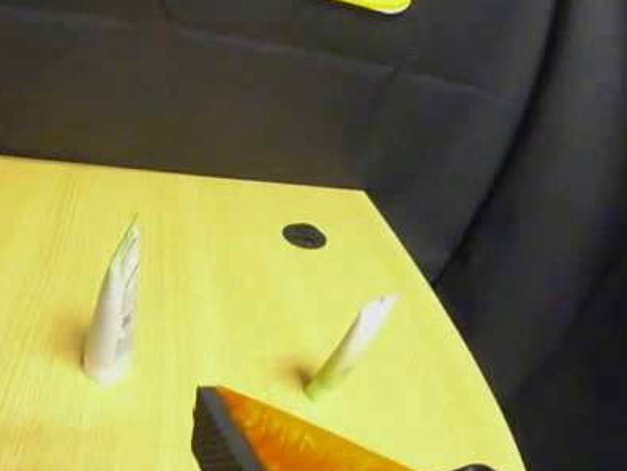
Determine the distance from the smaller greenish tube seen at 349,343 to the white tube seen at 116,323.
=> ~16.7 cm.
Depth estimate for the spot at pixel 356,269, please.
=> ~59.9 cm.
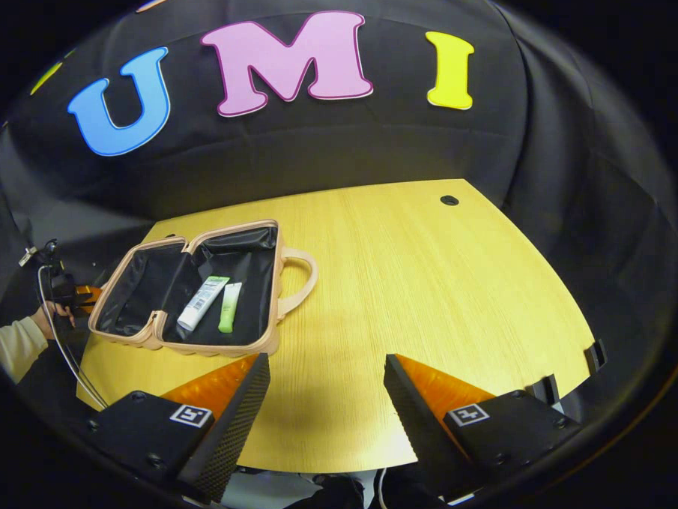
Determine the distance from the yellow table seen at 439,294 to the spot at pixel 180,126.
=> ~69.8 cm.
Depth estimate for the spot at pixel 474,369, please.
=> ~28.9 cm.
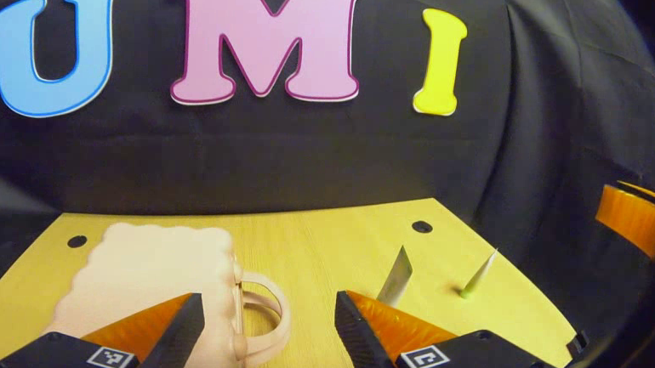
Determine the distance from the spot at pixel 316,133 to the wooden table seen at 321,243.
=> ~26.5 cm.
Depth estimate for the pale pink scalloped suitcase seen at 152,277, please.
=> ~25.5 cm.
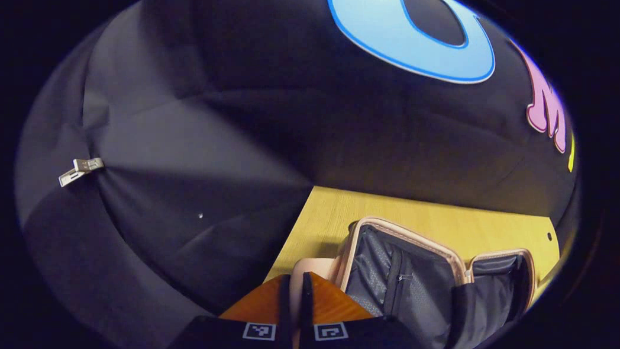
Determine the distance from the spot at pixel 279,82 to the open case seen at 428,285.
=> ~41.1 cm.
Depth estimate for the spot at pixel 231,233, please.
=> ~39.3 cm.
